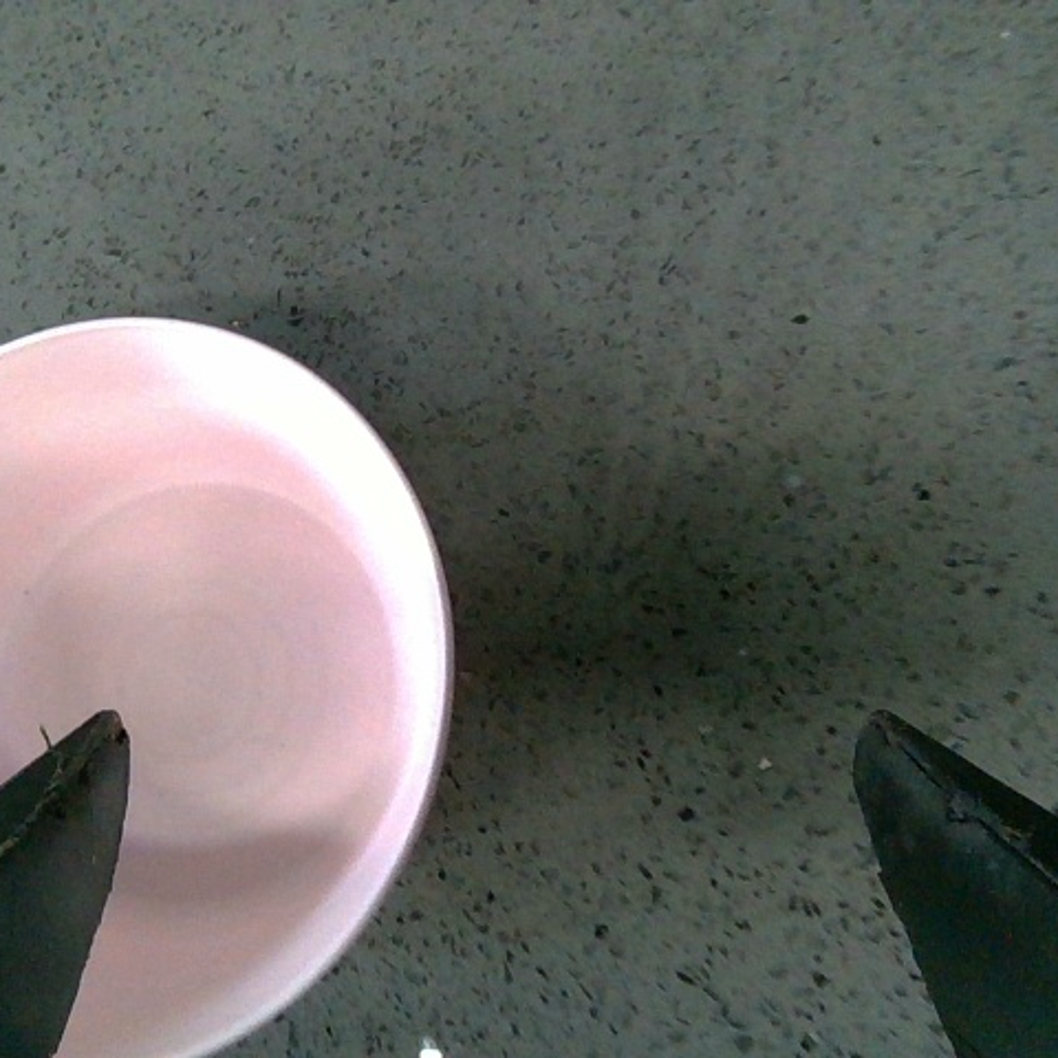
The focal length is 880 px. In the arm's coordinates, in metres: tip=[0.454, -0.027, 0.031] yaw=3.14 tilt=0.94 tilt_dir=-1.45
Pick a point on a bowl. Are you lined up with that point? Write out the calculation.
Bowl: pixel (157, 620)
Where the gripper would land if lowered straight down: (521, 808)
Offset right in the image ≈ -0.074 m
Offset up in the image ≈ 0.038 m
Image right, in the arm's axes = (cos(yaw), sin(yaw)) = (cos(3.14), sin(3.14)) = (-1.000, 0.002)
Image up, in the arm's axes = (-sin(yaw), cos(yaw)) = (-0.002, -1.000)
Move = offset right × image right + offset up × image up = -0.074 × (-1.000, 0.002) + 0.038 × (-0.002, -1.000) = (0.074, -0.038) m
Goal = tip + move = (0.454, -0.027) + (0.074, -0.038) = (0.528, -0.065) m
Distance to move = √(0.074² + (-0.038)²) = 0.083 m
Lined up (within 0.02 m)? 0.083 ≥ 0.02, so no
